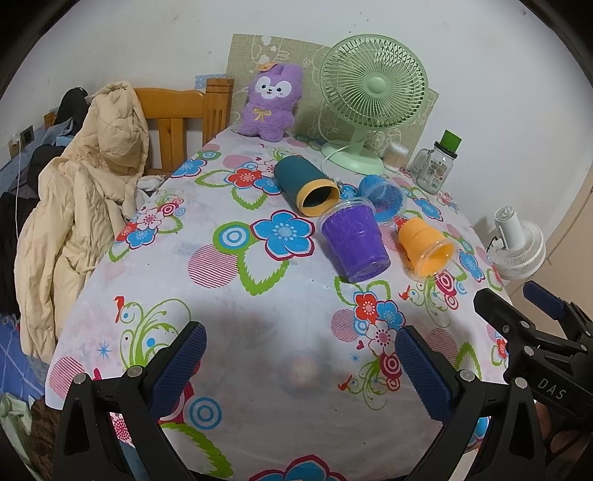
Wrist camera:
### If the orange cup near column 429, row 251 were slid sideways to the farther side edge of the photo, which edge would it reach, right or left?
left

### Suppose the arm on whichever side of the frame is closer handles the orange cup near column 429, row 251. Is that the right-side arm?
yes

